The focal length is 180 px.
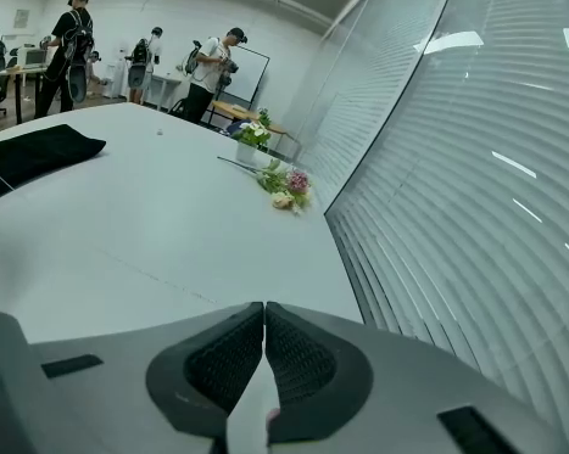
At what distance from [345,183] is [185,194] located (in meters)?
0.441

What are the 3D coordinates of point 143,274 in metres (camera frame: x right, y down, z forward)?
(-0.168, 0.060, 0.183)

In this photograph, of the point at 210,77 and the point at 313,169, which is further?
the point at 210,77

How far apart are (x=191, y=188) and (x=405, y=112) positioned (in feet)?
1.881

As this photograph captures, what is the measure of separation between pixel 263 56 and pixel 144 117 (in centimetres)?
320.8

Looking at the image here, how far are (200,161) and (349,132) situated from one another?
0.555m

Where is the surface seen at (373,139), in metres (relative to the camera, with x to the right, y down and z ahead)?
(0.253, -0.240, 0.463)

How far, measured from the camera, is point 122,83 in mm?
2382

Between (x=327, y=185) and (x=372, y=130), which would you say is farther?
(x=327, y=185)

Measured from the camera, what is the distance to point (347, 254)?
485 millimetres

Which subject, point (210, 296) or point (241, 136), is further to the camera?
point (241, 136)

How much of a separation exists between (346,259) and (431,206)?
246 mm

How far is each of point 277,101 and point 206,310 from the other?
3.795 meters

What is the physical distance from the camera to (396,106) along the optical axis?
0.410 metres

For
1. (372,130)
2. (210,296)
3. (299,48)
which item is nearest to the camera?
(210,296)

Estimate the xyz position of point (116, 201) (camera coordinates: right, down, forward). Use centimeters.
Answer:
(-27.7, -3.9, 23.2)

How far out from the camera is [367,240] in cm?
43.2

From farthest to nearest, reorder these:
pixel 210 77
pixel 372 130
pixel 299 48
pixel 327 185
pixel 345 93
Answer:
pixel 299 48
pixel 210 77
pixel 345 93
pixel 327 185
pixel 372 130

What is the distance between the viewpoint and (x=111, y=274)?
0.519 feet

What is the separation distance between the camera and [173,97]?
282.9cm

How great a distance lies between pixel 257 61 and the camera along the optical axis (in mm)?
2521

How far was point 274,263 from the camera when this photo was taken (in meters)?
0.316

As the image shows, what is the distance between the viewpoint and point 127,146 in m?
0.357
